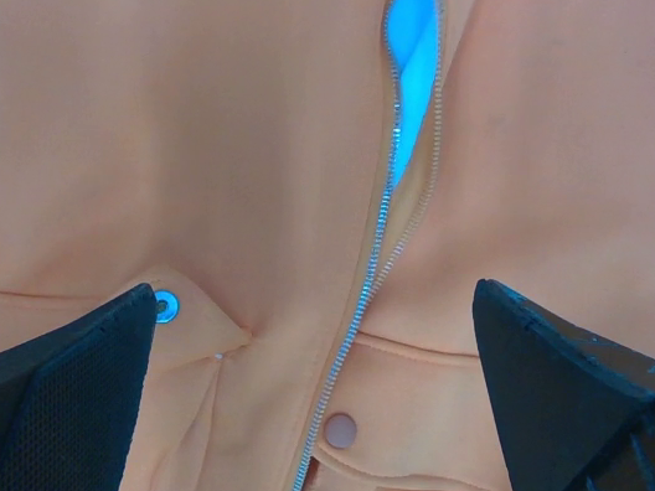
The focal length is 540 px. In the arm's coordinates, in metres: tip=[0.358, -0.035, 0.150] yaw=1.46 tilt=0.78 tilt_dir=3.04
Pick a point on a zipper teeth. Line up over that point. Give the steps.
Zipper teeth: pixel (395, 75)
Where the gripper would land: (319, 243)
Gap right in the picture ≈ 0.035 m
Gap up in the picture ≈ 0.080 m
Picture right, in the arm's axes = (cos(yaw), sin(yaw)) = (cos(1.46), sin(1.46)) = (0.111, 0.994)
Picture up, in the arm's axes = (-sin(yaw), cos(yaw)) = (-0.994, 0.111)
Move = gap right * picture right + gap up * picture up = 0.035 * (0.111, 0.994) + 0.080 * (-0.994, 0.111) = (-0.076, 0.044) m
Target = tip + move = (0.358, -0.035) + (-0.076, 0.044) = (0.282, 0.009) m
Distance to move = sqrt((-0.076)^2 + 0.044^2) = 0.088 m
Lined up to begin with (within 0.02 m)? 0.088 >= 0.02, so no
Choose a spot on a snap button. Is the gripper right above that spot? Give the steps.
Snap button: pixel (340, 429)
Where the gripper would land: (319, 243)
Gap right in the picture ≈ 0.010 m
Gap up in the picture ≈ -0.093 m
Picture right, in the arm's axes = (cos(yaw), sin(yaw)) = (cos(1.46), sin(1.46)) = (0.111, 0.994)
Picture up, in the arm's axes = (-sin(yaw), cos(yaw)) = (-0.994, 0.111)
Move = gap right * picture right + gap up * picture up = 0.010 * (0.111, 0.994) + (-0.093) * (-0.994, 0.111) = (0.094, 0.000) m
Target = tip + move = (0.358, -0.035) + (0.094, 0.000) = (0.452, -0.035) m
Distance to move = sqrt(0.094^2 + 0.000^2) = 0.094 m
Lined up (within 0.02 m)? 0.094 >= 0.02, so no
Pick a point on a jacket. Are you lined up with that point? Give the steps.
Jacket: pixel (91, 103)
Where the gripper would land: (319, 243)
Gap right in the picture ≈ -0.112 m
Gap up in the picture ≈ 0.067 m
Picture right, in the arm's axes = (cos(yaw), sin(yaw)) = (cos(1.46), sin(1.46)) = (0.111, 0.994)
Picture up, in the arm's axes = (-sin(yaw), cos(yaw)) = (-0.994, 0.111)
Move = gap right * picture right + gap up * picture up = -0.112 * (0.111, 0.994) + 0.067 * (-0.994, 0.111) = (-0.079, -0.104) m
Target = tip + move = (0.358, -0.035) + (-0.079, -0.104) = (0.279, -0.139) m
Distance to move = sqrt((-0.079)^2 + (-0.104)^2) = 0.131 m
Lined up (within 0.02 m)? 0.131 >= 0.02, so no
